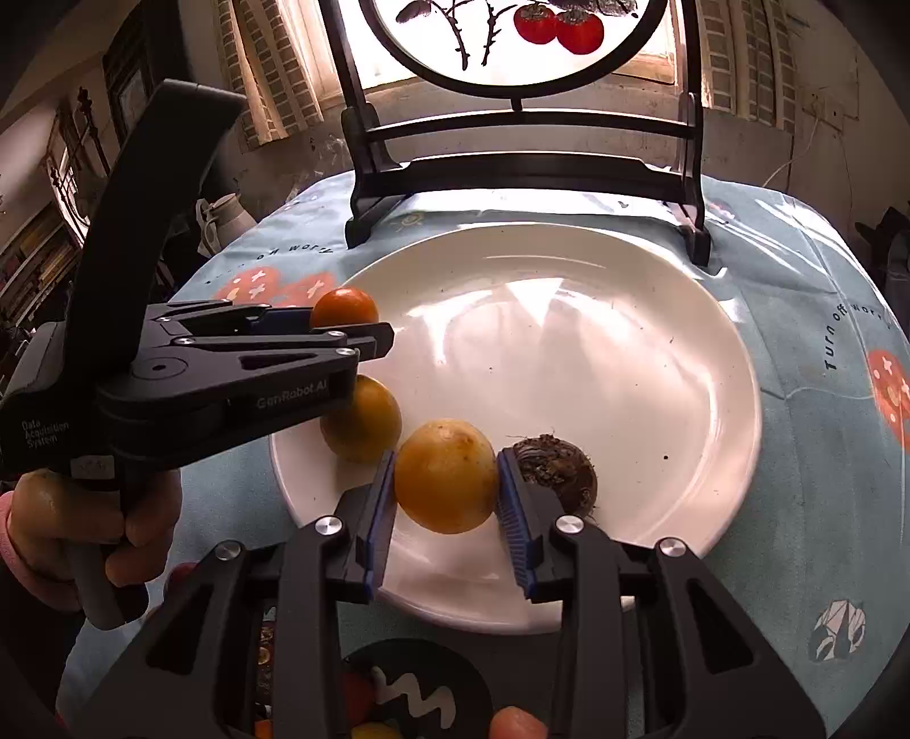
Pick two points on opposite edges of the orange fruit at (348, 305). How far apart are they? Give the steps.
Real size ~ 3.3 cm
Opposite edges: (311, 310), (375, 303)
Size in pixels = sqrt((375 - 311)**2 + (310 - 303)**2) = 64 px
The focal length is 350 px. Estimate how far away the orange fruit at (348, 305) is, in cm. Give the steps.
Distance = focal length * real size / size in pixels = 350 * 3.3 / 64 = 18.0 cm
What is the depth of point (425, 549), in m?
0.130
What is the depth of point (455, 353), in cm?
20.8
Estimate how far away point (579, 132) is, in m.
0.719
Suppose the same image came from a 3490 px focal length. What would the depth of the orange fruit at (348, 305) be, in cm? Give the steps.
Distance = focal length * real size / size in pixels = 3490 * 3.3 / 64 = 180.0 cm
